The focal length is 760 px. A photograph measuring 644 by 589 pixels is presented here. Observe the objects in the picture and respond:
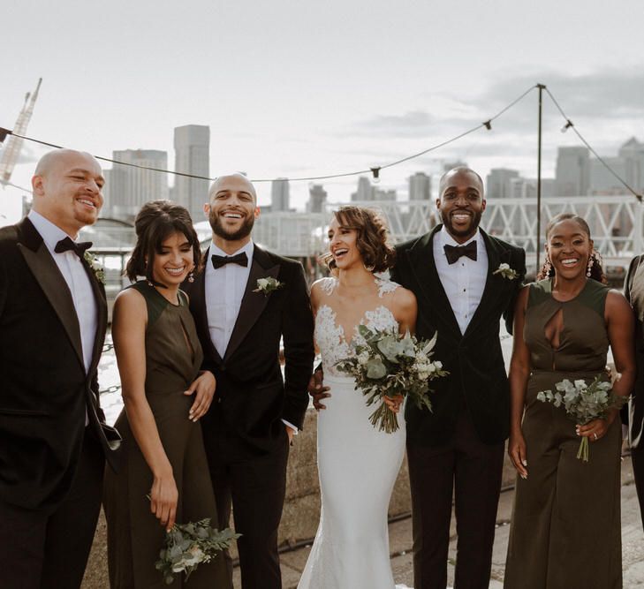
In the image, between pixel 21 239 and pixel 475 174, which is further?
pixel 475 174

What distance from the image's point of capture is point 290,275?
407 cm

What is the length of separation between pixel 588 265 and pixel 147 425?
2767 mm

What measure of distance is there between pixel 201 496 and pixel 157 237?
4.07ft

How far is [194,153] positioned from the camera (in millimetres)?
8219

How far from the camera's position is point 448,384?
4238 millimetres

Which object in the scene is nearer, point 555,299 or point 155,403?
point 155,403

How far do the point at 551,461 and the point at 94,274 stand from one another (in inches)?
106

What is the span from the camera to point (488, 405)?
4234 millimetres

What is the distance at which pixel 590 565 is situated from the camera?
4.22m

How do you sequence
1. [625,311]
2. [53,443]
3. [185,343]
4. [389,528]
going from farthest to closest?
1. [389,528]
2. [625,311]
3. [185,343]
4. [53,443]

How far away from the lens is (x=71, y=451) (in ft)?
10.1

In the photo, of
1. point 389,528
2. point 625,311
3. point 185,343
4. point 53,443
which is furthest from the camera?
point 389,528

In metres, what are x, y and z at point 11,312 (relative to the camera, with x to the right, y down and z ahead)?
(-1.20, 0.07, 2.94)

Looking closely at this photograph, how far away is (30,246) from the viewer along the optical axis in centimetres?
305

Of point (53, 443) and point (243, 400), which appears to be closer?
point (53, 443)

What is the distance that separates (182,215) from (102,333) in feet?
2.46

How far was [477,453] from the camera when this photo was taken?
4.25 metres

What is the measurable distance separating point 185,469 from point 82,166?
1.46 meters

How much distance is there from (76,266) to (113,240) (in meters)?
45.1

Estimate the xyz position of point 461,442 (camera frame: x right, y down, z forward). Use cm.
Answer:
(78, 83, 426)

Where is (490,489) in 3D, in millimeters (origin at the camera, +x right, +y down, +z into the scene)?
(954, 1104, 4293)

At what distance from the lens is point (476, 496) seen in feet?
14.0
